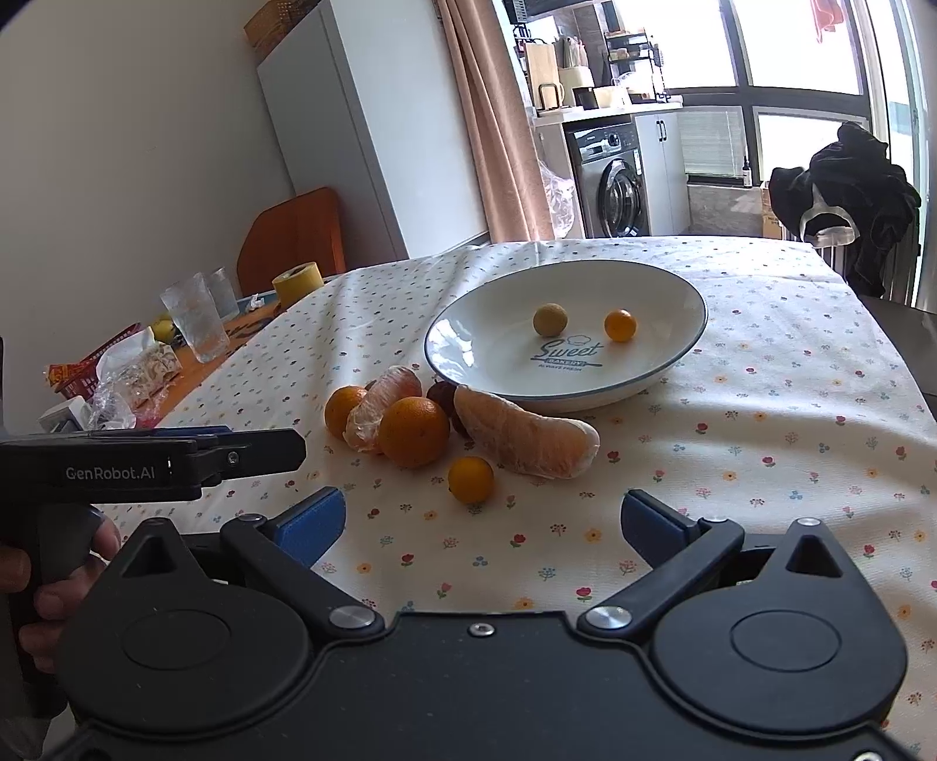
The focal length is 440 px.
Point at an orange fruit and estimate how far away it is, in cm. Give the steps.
Location: (414, 424)
Edges: (404, 467), (422, 397)
Span in the image = sqrt((422 - 404)**2 + (467 - 397)**2) = 72 px
True span ~ 4.3 cm
Depth = focal length * true span / span in the image = 440 * 4.3 / 72 = 26.3 cm
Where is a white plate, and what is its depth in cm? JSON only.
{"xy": [483, 342], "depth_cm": 35.1}
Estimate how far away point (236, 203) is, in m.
1.20
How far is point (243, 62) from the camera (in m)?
1.02
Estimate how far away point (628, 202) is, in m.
1.83
